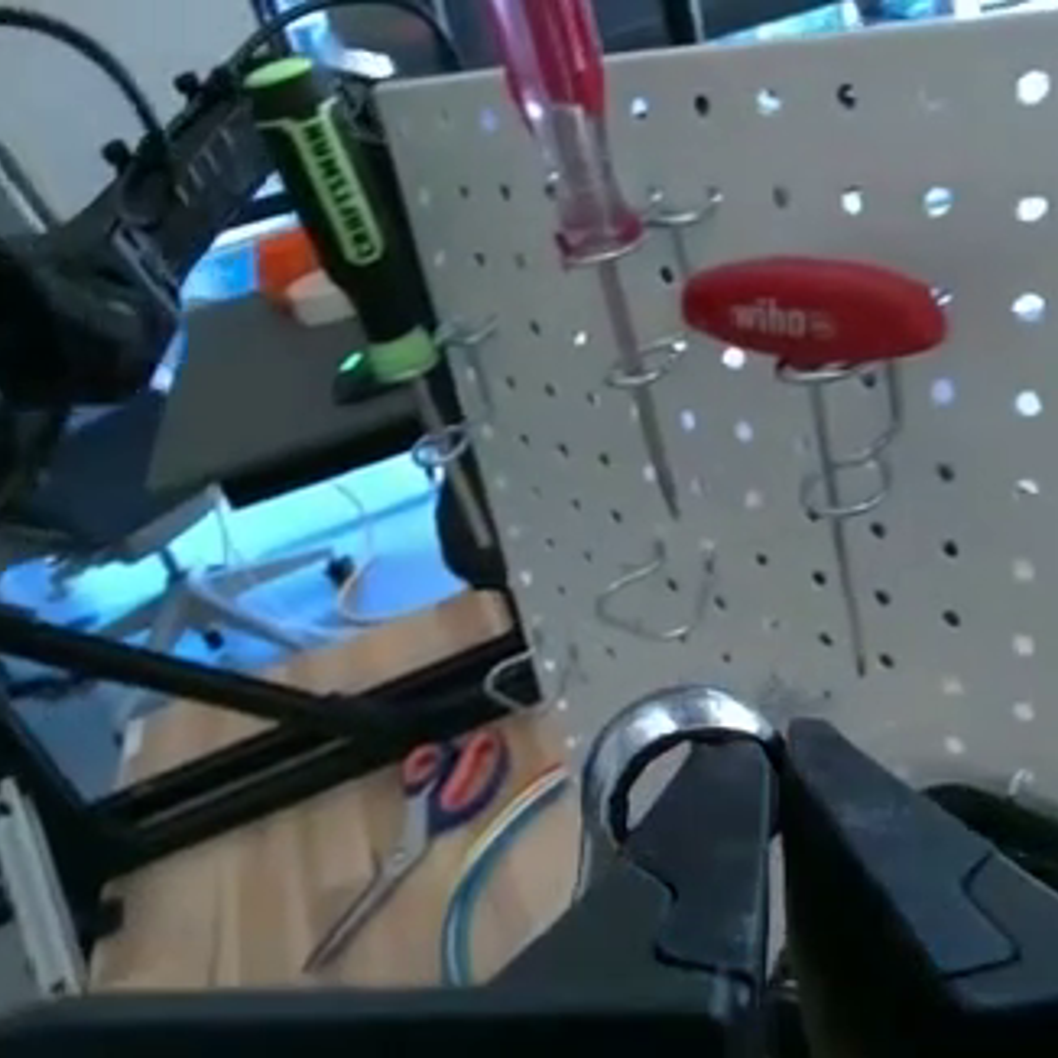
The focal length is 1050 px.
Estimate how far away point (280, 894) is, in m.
0.677
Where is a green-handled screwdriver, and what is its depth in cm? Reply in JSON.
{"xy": [306, 128], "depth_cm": 34.8}
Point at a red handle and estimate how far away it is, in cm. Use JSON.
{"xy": [809, 309], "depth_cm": 25.7}
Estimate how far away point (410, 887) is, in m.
0.655
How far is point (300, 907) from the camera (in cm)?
66.3
